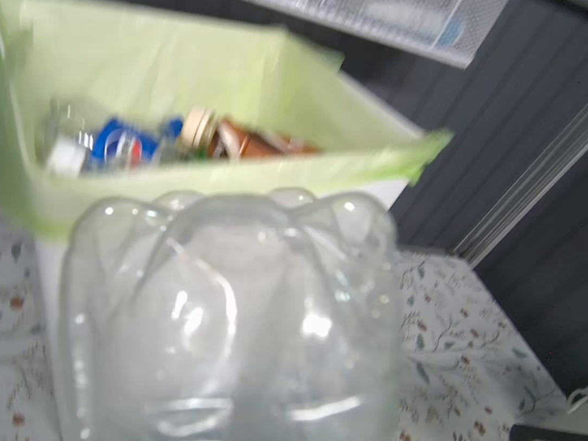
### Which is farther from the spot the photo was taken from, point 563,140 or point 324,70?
point 563,140

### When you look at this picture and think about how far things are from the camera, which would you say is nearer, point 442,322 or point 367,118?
point 367,118

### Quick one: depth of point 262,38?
15.3 inches

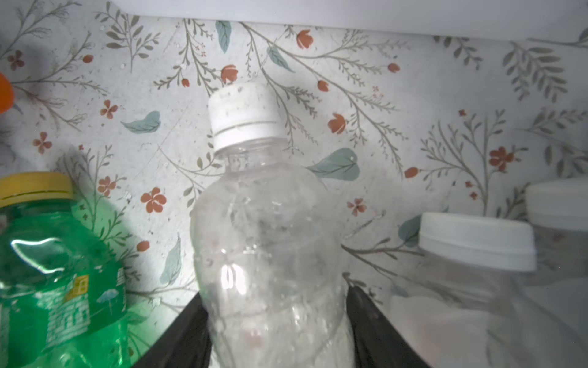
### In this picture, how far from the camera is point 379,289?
4.9 inches

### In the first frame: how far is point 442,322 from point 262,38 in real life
20.8 inches

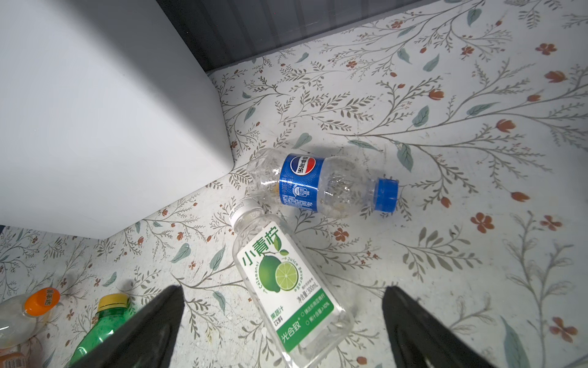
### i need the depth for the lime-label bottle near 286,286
7.3 inches

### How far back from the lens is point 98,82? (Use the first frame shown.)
12.0 inches

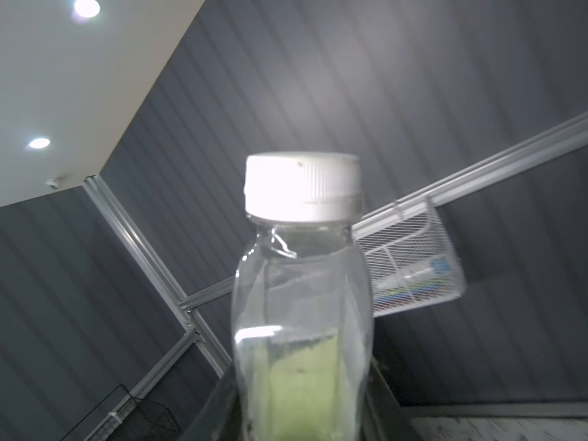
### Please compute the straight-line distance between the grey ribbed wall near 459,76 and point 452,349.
19.3 inches

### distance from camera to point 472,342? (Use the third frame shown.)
6.4 inches

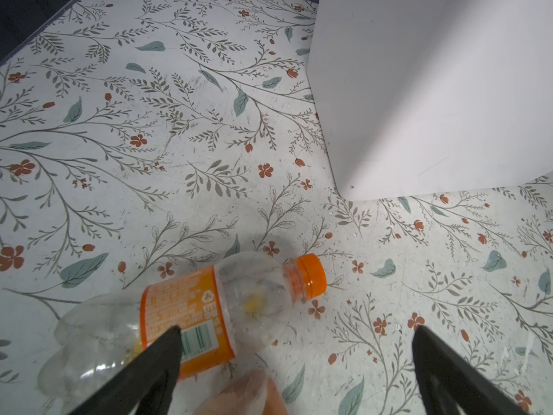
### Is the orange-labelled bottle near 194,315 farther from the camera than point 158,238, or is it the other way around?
point 158,238

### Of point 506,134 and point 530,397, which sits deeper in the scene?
point 530,397

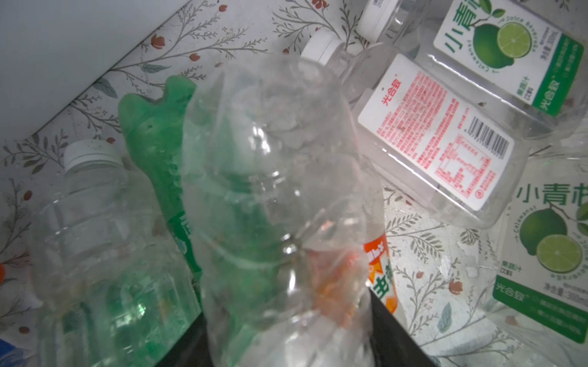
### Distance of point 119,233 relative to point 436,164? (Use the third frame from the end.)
34.8 inches

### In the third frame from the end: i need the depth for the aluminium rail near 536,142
12.7 inches

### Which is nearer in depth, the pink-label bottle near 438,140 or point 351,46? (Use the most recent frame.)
the pink-label bottle near 438,140

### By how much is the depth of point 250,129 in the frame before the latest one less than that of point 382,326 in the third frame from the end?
11.9 inches

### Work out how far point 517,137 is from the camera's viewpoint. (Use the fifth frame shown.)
6.5 inches

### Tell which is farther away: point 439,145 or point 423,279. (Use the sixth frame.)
point 423,279

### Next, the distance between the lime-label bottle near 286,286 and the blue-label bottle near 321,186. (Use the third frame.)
3.6 inches

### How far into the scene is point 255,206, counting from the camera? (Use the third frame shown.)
9.4 inches

